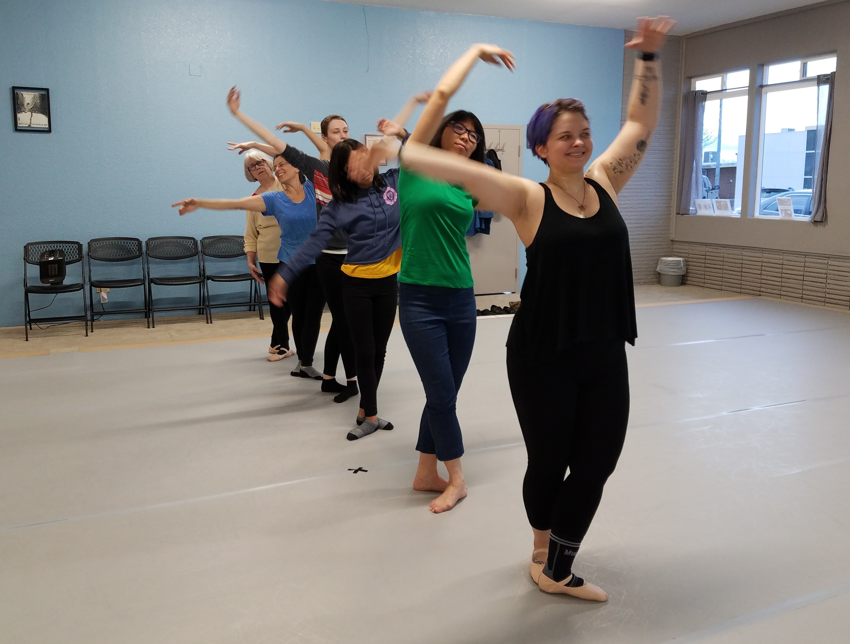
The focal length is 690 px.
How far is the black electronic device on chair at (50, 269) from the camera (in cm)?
620.3
